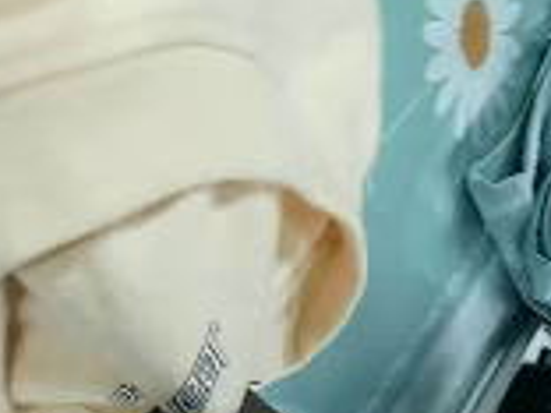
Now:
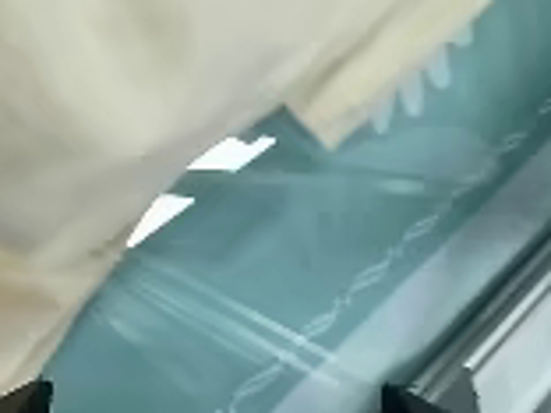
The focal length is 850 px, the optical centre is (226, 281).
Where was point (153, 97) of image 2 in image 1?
out of view
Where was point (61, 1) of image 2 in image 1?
out of view
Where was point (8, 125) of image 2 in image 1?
out of view
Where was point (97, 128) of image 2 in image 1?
out of view
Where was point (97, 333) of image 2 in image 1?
out of view
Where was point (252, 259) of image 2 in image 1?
out of view
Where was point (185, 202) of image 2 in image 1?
out of view
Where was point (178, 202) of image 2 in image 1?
out of view
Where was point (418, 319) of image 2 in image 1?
out of view
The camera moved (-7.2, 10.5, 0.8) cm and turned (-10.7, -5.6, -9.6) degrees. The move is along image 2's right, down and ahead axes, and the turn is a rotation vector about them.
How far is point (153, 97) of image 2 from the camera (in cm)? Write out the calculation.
Match in image 1: out of view, so can't triangulate
Depth ≈ 25.8 cm
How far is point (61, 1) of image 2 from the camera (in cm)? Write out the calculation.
Match in image 1: out of view, so can't triangulate
Depth ≈ 23.0 cm
